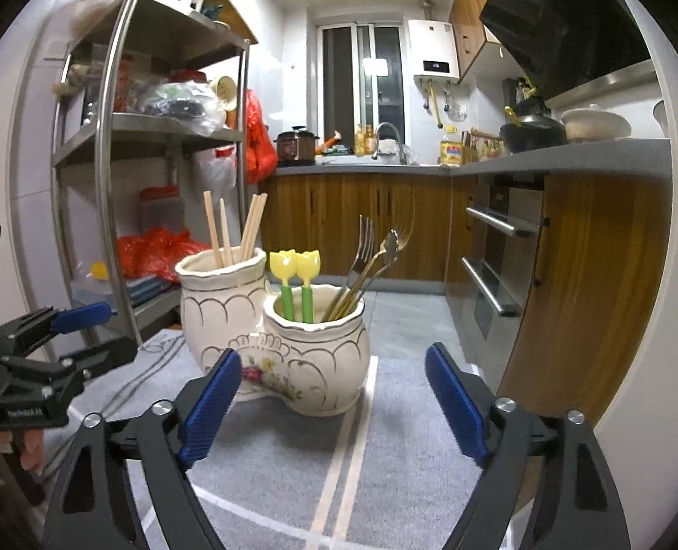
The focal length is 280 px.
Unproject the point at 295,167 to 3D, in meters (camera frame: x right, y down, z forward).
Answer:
(-0.263, -0.655, 1.578)

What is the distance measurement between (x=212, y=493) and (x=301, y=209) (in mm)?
1647

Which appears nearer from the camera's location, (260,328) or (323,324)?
(323,324)

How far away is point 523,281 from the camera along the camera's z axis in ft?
1.849

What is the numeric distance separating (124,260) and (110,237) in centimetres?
19.4

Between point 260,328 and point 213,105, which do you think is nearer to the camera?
point 260,328

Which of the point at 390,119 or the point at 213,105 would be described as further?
the point at 390,119

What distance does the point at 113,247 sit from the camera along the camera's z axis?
41.3 centimetres

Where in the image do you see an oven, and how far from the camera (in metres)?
[505,260], 0.693 metres

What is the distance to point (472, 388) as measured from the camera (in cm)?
7.8

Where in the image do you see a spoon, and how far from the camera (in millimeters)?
(374, 263), 221 millimeters

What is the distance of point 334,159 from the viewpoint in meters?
2.048

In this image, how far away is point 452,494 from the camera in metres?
0.137

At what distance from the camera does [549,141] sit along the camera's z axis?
716mm

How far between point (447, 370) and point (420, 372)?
202 millimetres

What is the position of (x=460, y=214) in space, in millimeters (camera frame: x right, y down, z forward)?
(615, -305, 1281)

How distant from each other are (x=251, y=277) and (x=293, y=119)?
82.33 inches

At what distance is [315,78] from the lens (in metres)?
1.952

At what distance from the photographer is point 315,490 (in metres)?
0.151
